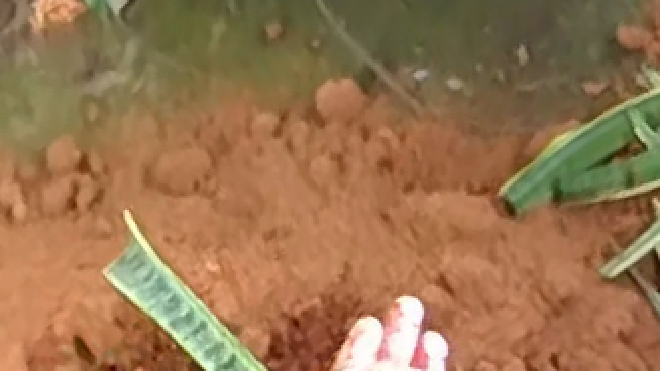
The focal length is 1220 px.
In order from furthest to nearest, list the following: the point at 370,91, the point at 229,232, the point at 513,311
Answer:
1. the point at 370,91
2. the point at 229,232
3. the point at 513,311

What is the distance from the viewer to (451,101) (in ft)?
3.361

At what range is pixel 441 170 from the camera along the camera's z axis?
38.39 inches

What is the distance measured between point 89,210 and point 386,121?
0.248 m

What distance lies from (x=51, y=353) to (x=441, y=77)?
39.9cm

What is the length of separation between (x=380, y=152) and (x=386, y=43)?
4.47 inches

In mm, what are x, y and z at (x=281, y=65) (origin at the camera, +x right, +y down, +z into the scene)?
(-41, -102, 1032)

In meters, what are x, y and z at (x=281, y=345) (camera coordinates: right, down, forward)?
(-0.033, 0.111, 0.851)

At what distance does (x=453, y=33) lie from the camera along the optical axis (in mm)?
1033

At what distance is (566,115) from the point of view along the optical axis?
100.0 cm

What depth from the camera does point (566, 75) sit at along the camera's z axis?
1021 millimetres

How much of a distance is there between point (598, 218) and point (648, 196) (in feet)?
0.147

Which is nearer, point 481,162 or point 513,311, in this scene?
point 513,311

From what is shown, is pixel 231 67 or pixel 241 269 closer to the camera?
pixel 241 269

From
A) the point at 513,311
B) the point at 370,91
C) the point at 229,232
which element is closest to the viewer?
the point at 513,311

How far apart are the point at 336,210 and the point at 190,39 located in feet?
0.818

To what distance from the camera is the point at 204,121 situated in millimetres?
1012

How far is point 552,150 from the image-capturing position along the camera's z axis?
0.950 meters

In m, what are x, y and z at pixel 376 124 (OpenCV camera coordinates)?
(0.038, -0.051, 0.996)

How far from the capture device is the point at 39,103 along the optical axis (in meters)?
1.051

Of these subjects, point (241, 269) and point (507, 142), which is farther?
point (507, 142)

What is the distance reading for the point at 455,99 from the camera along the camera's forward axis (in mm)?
1025

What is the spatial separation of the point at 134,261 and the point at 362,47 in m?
0.444
